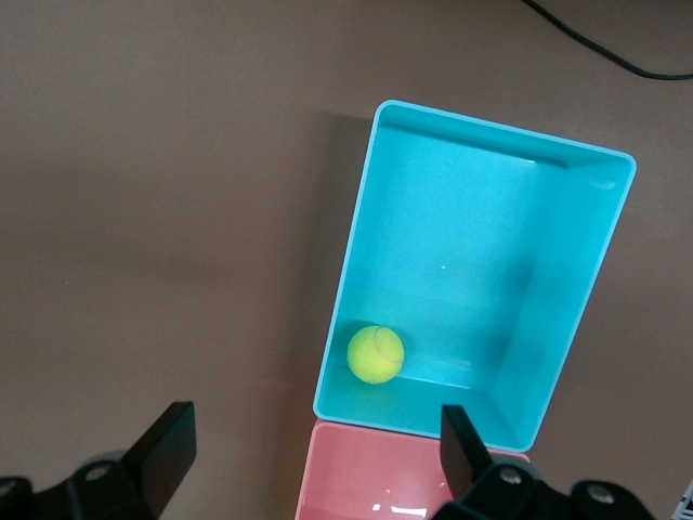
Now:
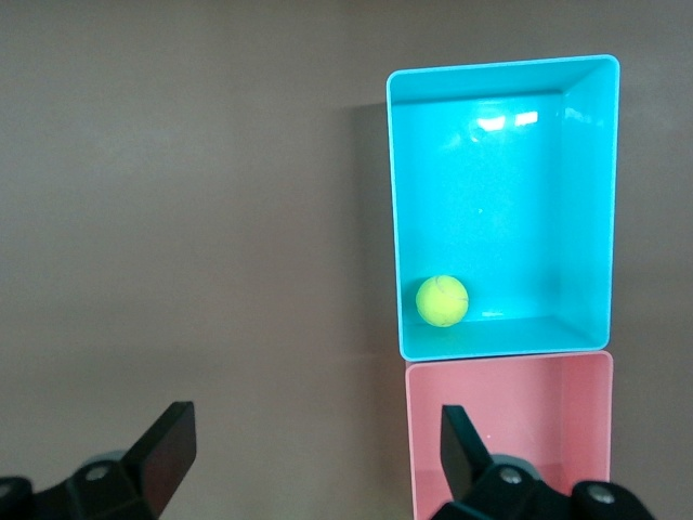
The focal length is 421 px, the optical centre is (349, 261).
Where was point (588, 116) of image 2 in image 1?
[588, 202]
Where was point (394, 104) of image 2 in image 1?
[382, 125]
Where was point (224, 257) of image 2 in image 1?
[147, 241]
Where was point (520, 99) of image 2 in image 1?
[520, 160]
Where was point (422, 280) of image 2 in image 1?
[361, 324]
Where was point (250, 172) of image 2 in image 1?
[199, 154]
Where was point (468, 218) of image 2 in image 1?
[428, 271]
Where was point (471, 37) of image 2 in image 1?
[489, 74]
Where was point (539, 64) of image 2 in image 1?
[552, 140]
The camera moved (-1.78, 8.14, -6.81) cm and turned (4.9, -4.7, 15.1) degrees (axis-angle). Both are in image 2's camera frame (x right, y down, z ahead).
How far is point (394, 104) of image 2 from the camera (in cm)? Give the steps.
Same point in image 1: (382, 125)
Lens distortion: small
Corrected for the turn = (382, 125) rotated by (-4.9, 4.7, -15.1) degrees = (384, 154)
Parallax in y = 154 - 104 = 50 px
Pixels from centre = 154 - 261 = -107 px
Depth = (focal length · move down - pixels from centre · move ahead) / parallax = (421 · 8.14 - (-107) · (-6.81)) / 50 = (3426.94 - 728.67) / 50 = 2698.27 / 50 = 54.0 cm
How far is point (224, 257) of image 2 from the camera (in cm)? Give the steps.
Same point in image 1: (147, 241)
Lens distortion: small
Corrected for the turn = (147, 241) rotated by (-4.9, 4.7, -15.1) degrees = (193, 324)
Parallax in y = 324 - 257 = 67 px
Pixels from centre = 324 - 261 = 63 px
Depth = (focal length · move down - pixels from centre · move ahead) / parallax = (421 · 8.14 - 63 · (-6.81)) / 67 = (3426.94 - (-429.03)) / 67 = 3855.97 / 67 = 57.6 cm
